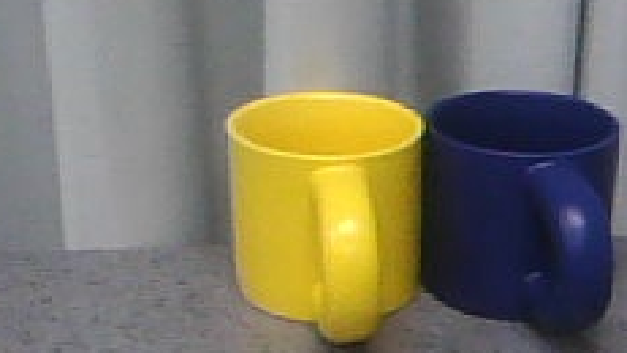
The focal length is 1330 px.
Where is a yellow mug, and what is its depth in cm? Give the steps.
Pixel: (324, 158)
Opposite edges: (234, 217), (419, 217)
Span in the image = 419 − 234 = 185 px
True span ≈ 8.3 cm
Distance from the camera = focal length × true span ÷ span in the image = 1330 × 8.3 ÷ 185 = 59.7 cm
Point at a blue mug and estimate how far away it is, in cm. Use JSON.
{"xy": [517, 158], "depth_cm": 56.6}
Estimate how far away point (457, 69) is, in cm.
65.2
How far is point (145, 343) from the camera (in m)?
0.581
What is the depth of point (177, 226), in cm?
67.6
